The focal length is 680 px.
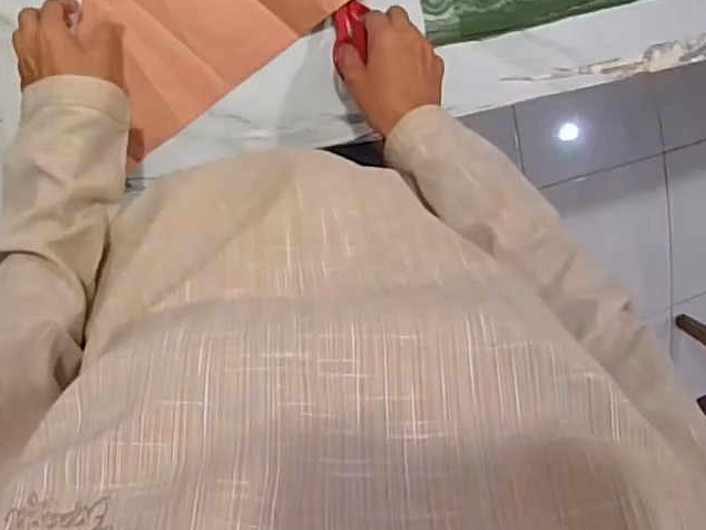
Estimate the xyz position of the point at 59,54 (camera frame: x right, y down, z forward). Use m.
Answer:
(-0.219, -0.157, 0.458)

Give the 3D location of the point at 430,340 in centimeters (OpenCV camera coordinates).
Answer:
(3.0, 2.9, 26.0)

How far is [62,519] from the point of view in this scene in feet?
0.652

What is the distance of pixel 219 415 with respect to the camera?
23.1cm

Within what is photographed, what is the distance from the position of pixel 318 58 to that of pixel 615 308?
13.25 inches

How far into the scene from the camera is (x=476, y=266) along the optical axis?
0.370 metres

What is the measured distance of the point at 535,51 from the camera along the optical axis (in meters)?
0.626

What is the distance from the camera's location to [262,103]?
0.585 m

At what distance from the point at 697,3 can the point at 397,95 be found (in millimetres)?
418

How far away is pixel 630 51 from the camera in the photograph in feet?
2.130

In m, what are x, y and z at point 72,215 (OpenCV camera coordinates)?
(-0.198, -0.033, 0.451)

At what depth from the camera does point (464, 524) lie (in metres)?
0.217

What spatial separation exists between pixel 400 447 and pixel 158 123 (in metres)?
0.428

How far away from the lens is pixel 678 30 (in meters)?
0.653

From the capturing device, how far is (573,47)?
63.4 centimetres
